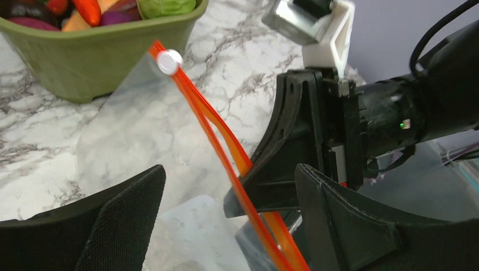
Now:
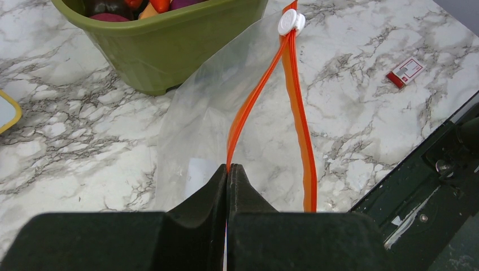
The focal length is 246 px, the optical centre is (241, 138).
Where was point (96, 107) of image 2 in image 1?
[6, 113]
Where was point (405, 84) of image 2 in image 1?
hidden
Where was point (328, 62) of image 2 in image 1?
[246, 79]
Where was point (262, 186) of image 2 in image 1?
[191, 186]
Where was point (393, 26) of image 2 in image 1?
[296, 54]
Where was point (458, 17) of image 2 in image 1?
hidden
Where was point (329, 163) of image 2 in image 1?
hidden
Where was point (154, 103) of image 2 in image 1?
[79, 111]
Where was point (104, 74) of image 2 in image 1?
[16, 78]
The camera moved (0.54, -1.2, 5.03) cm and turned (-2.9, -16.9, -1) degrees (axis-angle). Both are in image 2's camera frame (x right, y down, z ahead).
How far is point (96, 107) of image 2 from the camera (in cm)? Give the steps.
Same point in image 1: (6, 113)
Lens distortion: small
Corrected for the turn = (6, 113) rotated by (2.9, 16.9, 1) degrees = (116, 103)
Disparity in x = 116 - 96 = 20 px
Pixels from centre = 116 - 241 = -125 px
Depth = (focal length · move right - pixels from centre · move ahead) / disparity = (246 · 0.54 - (-125) · 5.03) / 20 = (132.84 - (-628.75)) / 20 = 761.59 / 20 = 38.1 cm
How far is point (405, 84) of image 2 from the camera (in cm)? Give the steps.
Same point in image 1: hidden, so can't triangulate
Estimated depth ≈ 45.8 cm
